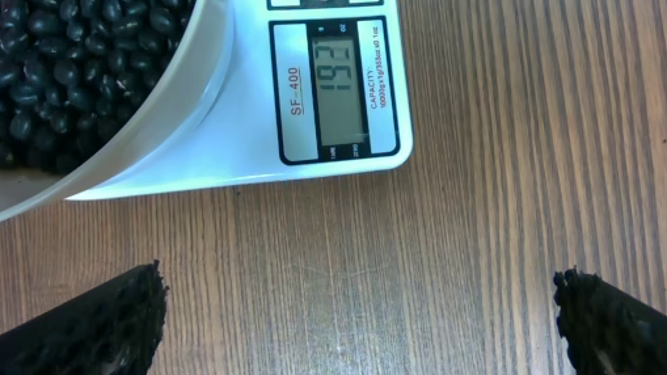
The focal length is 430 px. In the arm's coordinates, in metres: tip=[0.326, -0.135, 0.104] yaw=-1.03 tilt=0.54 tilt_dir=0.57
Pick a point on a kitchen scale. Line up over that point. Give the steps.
Kitchen scale: pixel (308, 118)
Going straight down, the gripper lands at: (374, 226)
Error right in the image ≈ -0.031 m
Error up in the image ≈ 0.052 m
Image right, in the arm's axes = (cos(yaw), sin(yaw)) = (cos(-1.03), sin(-1.03)) = (0.515, -0.857)
Image up, in the arm's axes = (-sin(yaw), cos(yaw)) = (0.857, 0.515)
Move = error right × image right + error up × image up = -0.031 × (0.515, -0.857) + 0.052 × (0.857, 0.515) = (0.029, 0.053) m
Target = tip + move = (0.326, -0.135) + (0.029, 0.053) = (0.355, -0.082) m
Length of the move = √(0.029² + 0.053²) = 0.060 m
Lined up already (within 0.02 m)? 0.060 ≥ 0.02, so no
